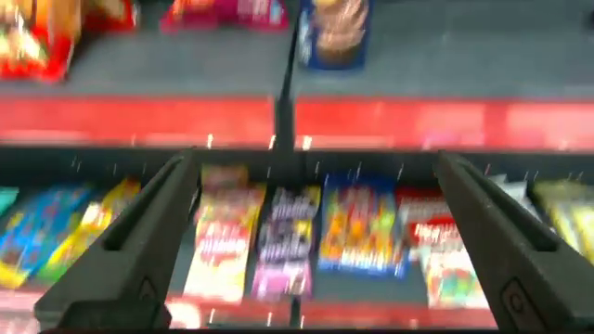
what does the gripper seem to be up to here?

reaching toward packages on a shelf

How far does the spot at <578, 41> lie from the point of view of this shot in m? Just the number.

0.333

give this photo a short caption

blurry store shelves seen past a gripper

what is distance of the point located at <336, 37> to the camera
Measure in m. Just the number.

0.250

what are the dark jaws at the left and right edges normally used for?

they're used for grabbing and holding things.

